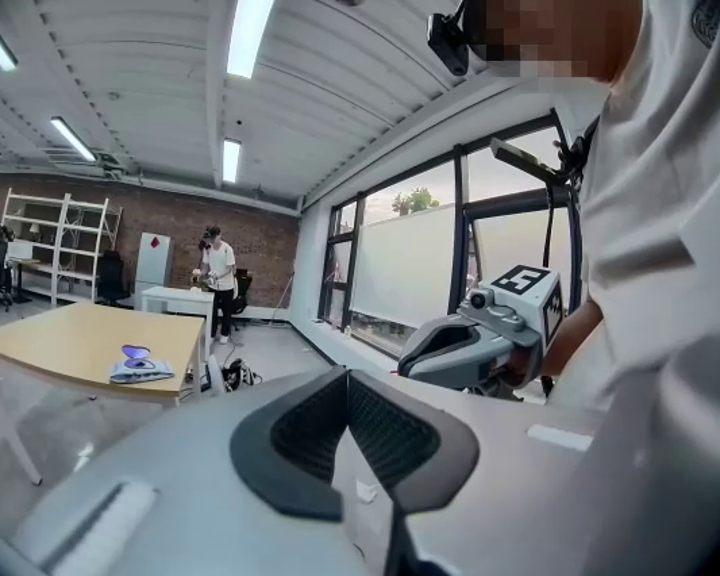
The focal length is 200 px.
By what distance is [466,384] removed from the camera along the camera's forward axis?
0.514 feet

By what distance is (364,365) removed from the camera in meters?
2.225

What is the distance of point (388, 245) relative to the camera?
2570 millimetres

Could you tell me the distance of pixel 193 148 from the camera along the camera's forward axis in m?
2.126

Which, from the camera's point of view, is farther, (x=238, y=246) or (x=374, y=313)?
(x=238, y=246)

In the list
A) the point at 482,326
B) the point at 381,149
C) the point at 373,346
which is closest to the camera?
the point at 482,326

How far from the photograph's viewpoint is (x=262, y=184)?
3568 millimetres

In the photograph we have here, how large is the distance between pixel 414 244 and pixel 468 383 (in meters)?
2.207

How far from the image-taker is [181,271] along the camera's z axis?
3.263 meters

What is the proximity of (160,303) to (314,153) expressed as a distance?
3659mm

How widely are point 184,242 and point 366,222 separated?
3688mm

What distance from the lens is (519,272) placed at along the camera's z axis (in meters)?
0.204

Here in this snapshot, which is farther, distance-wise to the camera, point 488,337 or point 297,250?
point 297,250

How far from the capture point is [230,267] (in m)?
2.615

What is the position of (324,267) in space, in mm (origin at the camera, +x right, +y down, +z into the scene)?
(-691, -411, 3933)

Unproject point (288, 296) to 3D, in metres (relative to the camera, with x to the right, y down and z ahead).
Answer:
(-1.704, 0.226, 4.673)

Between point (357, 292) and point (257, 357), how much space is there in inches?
67.65

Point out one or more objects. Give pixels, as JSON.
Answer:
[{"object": "pack", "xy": [141, 367]}]
